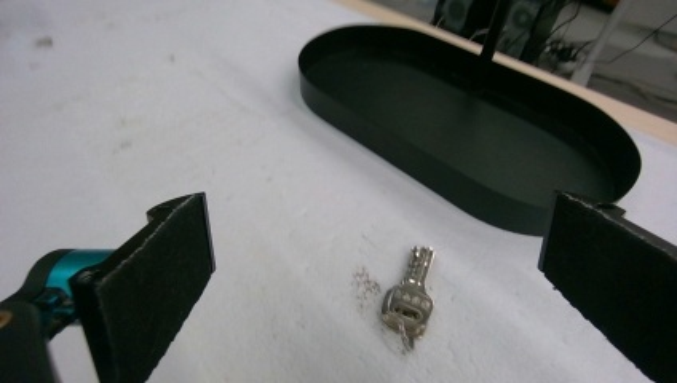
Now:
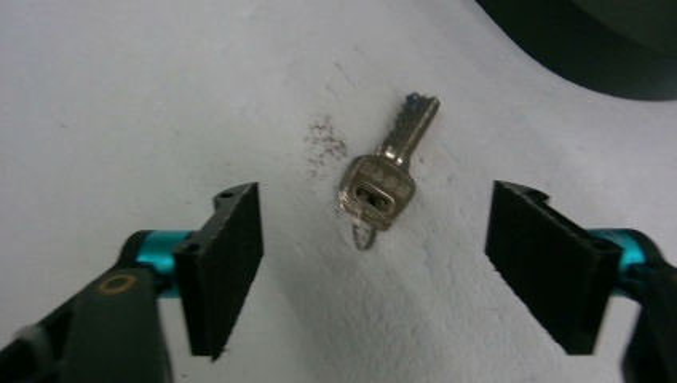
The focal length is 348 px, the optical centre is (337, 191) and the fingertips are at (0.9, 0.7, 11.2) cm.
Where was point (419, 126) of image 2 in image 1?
[424, 265]
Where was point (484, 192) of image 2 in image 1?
[477, 304]
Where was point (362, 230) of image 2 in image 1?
[403, 340]
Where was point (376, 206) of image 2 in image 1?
[410, 317]
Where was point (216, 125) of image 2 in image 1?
[290, 280]
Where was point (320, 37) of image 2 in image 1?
[349, 222]
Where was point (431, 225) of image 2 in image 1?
[450, 331]
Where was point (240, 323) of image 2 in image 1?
out of view
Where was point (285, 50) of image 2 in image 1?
[329, 231]
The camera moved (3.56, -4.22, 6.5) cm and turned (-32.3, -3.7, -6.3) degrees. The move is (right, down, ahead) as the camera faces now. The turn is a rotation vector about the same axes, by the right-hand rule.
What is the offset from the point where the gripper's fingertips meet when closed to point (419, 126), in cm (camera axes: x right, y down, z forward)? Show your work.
In image 1: (424, 265)
Lens distortion: small
Corrected for the turn = (424, 265) rotated by (32.3, 3.7, 6.3) degrees = (455, 74)
Disparity in y = 74 - 126 = -52 px
Pixels from centre = 74 - 191 = -117 px
Depth = (focal length * move down - pixels from centre * move ahead) / disparity = (348 * (-4.22) - (-117) * 6.5) / (-52) = (-1468.56 - (-760.5)) / (-52) = -708.06 / (-52) = 13.6 cm
Right of the camera = (x - centre x) * depth / focal length = (419 - 337) * 13.6 / 348 = 3.2 cm
Down from the camera = (y - centre y) * depth / focal length = (126 - 191) * 13.6 / 348 = -2.5 cm
Offset = (right, down, depth) - fingertips = (3.2, -2.5, 13.6) - (0.9, 0.7, 11.2) = (2.3, -3.2, 2.4) cm
Would closing now pinch that exact spot? no
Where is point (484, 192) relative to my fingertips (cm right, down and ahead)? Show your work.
In image 1: (477, 304)
Lens distortion: small
Corrected for the turn = (477, 304) rotated by (32.3, 3.7, 6.3) degrees = (497, 119)
Disparity in y = 119 - 192 = -73 px
Pixels from centre = 119 - 191 = -72 px
Depth = (focal length * move down - pixels from centre * move ahead) / disparity = (348 * (-4.22) - (-72) * 6.5) / (-73) = (-1468.56 - (-468)) / (-73) = -1000.56 / (-73) = 13.7 cm
Right of the camera = (x - centre x) * depth / focal length = (484 - 337) * 13.7 / 348 = 5.8 cm
Down from the camera = (y - centre y) * depth / focal length = (192 - 191) * 13.7 / 348 = 0.0 cm
Offset = (right, down, depth) - fingertips = (5.8, 0.0, 13.7) - (0.9, 0.7, 11.2) = (4.9, -0.7, 2.5) cm
Would closing now pinch that exact spot? no
